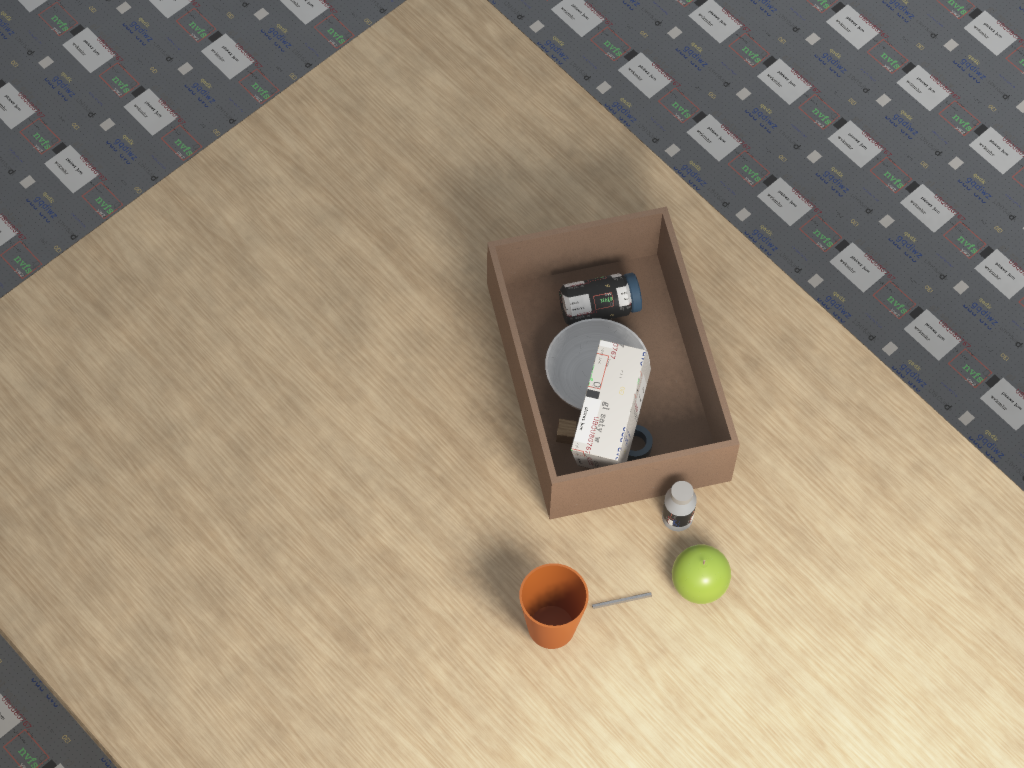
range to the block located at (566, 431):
3.43 m
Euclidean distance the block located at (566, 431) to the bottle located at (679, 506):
0.20 m
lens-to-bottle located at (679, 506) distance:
3.33 m
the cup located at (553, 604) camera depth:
3.34 m
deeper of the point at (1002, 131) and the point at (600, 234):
the point at (1002, 131)
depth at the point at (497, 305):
3.49 m
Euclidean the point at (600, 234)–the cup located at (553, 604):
0.54 m
